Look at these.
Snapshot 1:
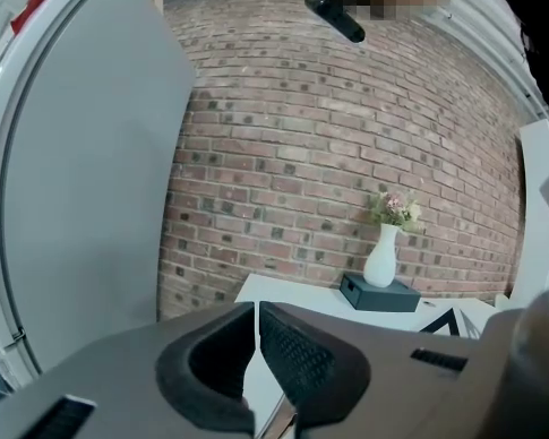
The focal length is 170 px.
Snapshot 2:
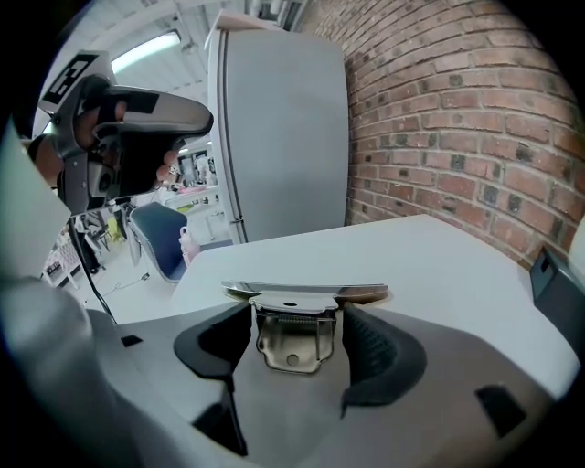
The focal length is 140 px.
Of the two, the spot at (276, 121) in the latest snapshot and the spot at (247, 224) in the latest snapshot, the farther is the spot at (247, 224) in the latest snapshot.
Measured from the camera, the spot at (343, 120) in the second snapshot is 0.485m away.
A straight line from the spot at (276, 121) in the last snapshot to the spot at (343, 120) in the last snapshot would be 0.291m long.
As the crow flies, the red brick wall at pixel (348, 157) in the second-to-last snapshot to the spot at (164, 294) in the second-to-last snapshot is 0.968m.
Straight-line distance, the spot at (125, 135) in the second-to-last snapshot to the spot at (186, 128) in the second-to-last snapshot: 0.343m.
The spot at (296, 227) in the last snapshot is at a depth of 0.652m.
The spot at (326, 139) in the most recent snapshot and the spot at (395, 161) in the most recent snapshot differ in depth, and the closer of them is the spot at (395, 161) in the most recent snapshot.
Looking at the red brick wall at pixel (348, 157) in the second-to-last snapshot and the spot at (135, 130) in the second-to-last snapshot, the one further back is the red brick wall at pixel (348, 157) in the second-to-last snapshot.
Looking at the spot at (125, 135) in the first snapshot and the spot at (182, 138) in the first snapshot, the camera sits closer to the spot at (125, 135) in the first snapshot.
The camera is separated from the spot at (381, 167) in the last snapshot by 0.483m.
